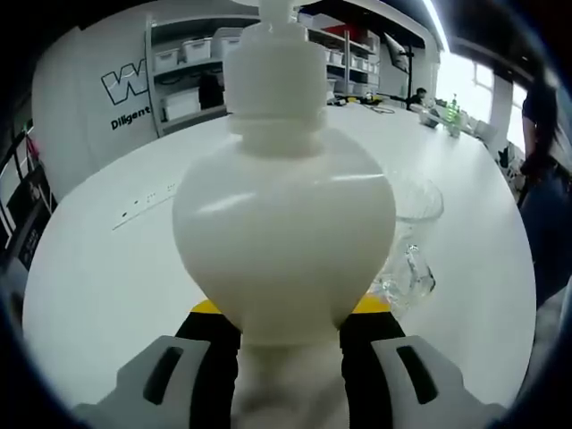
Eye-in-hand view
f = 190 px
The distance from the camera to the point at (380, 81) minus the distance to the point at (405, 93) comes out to 204.8 centimetres.
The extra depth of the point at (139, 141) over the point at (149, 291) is 170.1 centimetres.
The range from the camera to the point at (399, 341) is 5.5 centimetres.
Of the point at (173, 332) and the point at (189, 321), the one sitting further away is the point at (173, 332).
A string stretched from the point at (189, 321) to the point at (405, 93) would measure 217.9 centimetres.
